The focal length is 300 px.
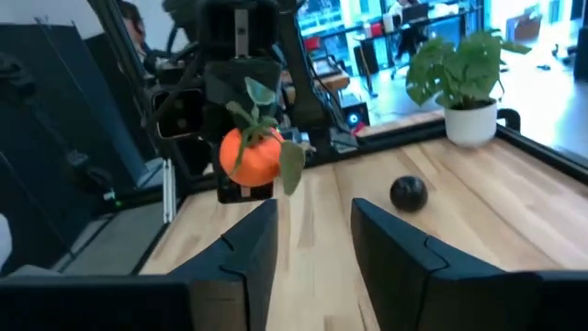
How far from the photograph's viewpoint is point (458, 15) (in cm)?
383.1

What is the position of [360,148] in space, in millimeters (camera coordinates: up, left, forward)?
(35, -160, 707)

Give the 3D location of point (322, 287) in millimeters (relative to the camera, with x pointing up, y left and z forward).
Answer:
(-162, -40, 393)

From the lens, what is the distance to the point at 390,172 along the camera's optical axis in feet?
2.00

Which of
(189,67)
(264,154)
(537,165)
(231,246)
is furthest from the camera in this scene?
(537,165)

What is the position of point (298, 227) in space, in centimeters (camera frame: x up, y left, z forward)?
(-11.1, -1.0, 52.4)

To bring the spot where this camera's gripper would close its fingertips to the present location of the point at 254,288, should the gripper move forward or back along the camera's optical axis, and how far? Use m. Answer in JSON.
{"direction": "back", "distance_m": 0.040}

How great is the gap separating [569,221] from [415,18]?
4.17 meters

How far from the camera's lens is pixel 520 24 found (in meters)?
3.90

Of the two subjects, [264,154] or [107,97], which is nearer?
[264,154]

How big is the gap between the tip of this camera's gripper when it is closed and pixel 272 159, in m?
0.08

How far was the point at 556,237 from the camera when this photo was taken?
366mm

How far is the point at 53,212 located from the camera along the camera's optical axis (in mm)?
2365

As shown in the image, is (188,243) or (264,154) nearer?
(264,154)

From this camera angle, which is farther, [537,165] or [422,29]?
[422,29]

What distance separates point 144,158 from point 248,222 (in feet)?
12.98

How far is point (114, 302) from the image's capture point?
0.04m

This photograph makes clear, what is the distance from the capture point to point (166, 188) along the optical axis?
0.70m

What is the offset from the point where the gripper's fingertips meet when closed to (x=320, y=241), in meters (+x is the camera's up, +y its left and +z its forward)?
(-0.104, -0.034, 0.367)

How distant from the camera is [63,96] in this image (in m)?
2.74

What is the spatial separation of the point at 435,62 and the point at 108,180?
32.49 inches

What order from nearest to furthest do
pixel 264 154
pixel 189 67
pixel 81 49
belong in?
pixel 264 154, pixel 189 67, pixel 81 49

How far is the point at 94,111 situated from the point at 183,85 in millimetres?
3410

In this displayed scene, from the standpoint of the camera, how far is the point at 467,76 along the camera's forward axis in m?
0.51

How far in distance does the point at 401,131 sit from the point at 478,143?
178 mm

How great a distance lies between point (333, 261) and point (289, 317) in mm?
101

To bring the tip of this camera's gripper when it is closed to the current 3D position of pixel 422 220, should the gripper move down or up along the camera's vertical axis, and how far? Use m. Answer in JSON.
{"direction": "down", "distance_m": 0.068}
